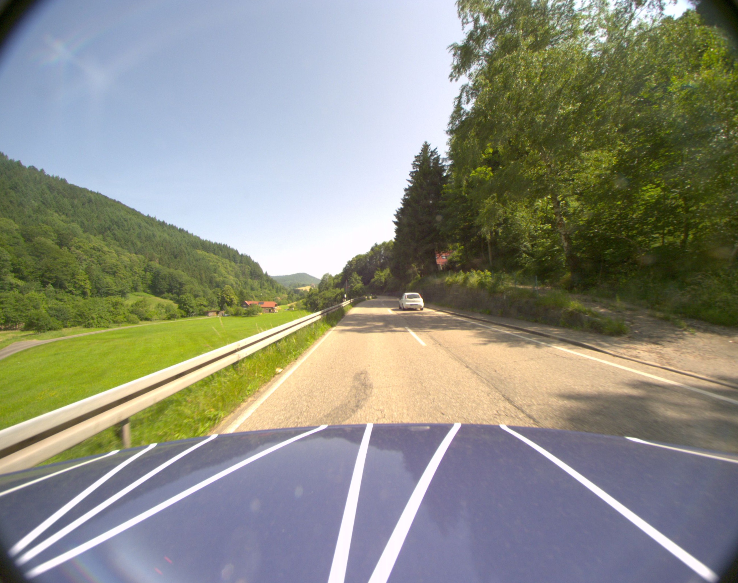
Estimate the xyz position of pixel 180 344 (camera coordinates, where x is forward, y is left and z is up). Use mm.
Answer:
(55120, 40507, -10534)

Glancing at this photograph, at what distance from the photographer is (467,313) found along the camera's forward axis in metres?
16.5

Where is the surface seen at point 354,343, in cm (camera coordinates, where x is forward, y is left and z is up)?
(857, 53, -162)

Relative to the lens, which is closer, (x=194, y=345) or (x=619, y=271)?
(x=619, y=271)

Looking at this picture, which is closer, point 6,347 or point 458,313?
point 458,313

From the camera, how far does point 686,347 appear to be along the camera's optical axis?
6.05 metres

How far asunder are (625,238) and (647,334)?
7.18 metres

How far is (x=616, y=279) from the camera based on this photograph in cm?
1280

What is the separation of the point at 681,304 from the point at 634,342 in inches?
151

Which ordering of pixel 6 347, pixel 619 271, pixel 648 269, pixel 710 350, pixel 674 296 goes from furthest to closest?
pixel 6 347
pixel 619 271
pixel 648 269
pixel 674 296
pixel 710 350

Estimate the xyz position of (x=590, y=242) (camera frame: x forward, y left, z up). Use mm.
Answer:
(12676, -10772, 2546)

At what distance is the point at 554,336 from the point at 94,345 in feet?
267

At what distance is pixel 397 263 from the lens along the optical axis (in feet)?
257

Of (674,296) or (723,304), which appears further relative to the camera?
(674,296)

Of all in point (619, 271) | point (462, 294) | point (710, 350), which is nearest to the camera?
point (710, 350)

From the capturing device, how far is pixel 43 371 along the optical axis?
118ft

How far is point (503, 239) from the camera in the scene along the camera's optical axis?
23.8m

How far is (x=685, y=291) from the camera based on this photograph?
836 centimetres

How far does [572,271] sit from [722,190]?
6.07 m

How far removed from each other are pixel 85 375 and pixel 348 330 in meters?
43.4

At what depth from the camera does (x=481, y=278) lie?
54.6 ft

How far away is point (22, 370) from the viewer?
36684 mm

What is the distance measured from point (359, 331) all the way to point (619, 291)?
1157cm
